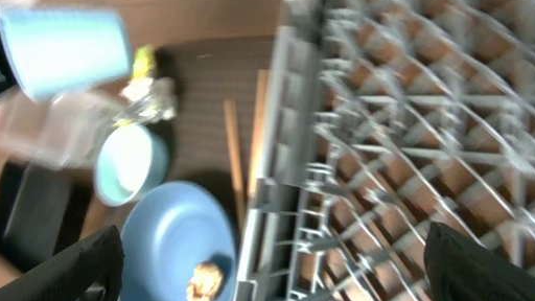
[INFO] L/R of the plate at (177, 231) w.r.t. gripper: left
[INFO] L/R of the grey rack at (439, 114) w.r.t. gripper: right
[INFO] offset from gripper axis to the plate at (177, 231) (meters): left by 0.141, down by 0.255
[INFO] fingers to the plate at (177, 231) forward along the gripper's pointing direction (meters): 0.297
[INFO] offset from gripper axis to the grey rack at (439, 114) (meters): right by 0.160, down by 0.056
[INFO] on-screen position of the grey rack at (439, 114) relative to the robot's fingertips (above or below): above
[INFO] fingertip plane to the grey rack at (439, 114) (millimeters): 242
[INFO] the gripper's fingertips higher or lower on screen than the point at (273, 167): lower
